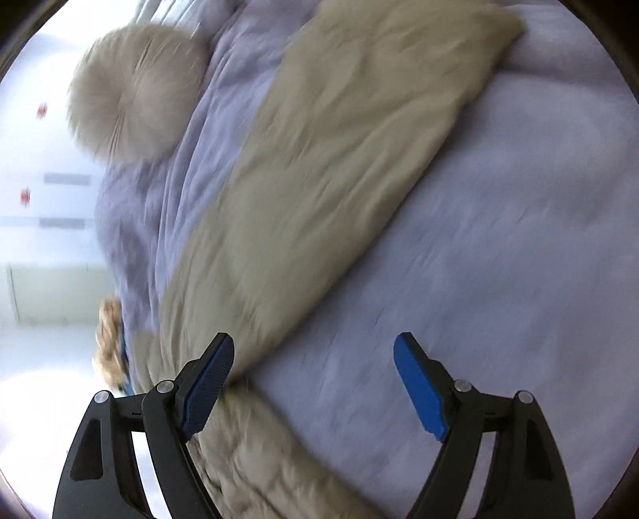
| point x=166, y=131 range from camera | 16.6 inches. |
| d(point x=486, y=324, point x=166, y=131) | 25.0 inches. |
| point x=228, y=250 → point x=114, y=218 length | 25.0 inches. |
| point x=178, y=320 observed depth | 8.9 inches. |
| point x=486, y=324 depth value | 3.4 inches. |
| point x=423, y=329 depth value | 4.3 inches. |
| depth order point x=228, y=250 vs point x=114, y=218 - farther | Point x=114, y=218. |
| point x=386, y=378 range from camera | 4.7 inches. |
